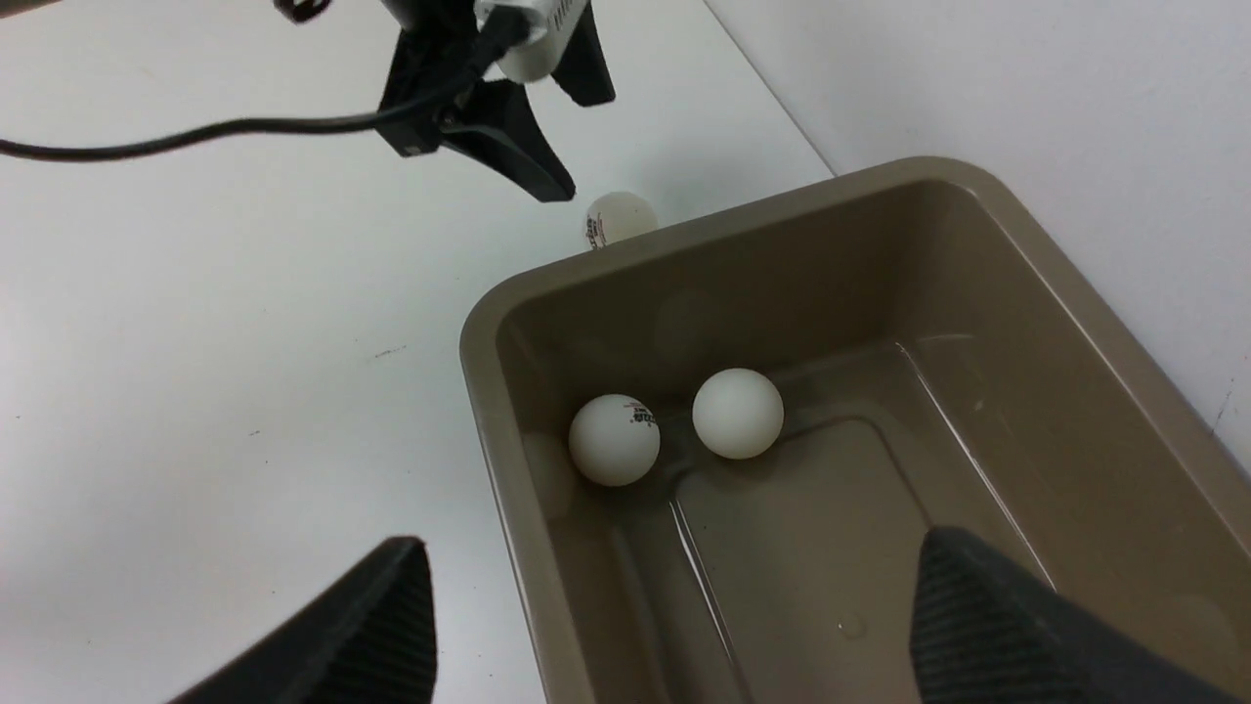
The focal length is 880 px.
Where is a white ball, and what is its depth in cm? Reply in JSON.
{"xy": [736, 414], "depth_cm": 37.4}
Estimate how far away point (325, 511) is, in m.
0.404
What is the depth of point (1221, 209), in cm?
27.4
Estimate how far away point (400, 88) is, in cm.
34.1
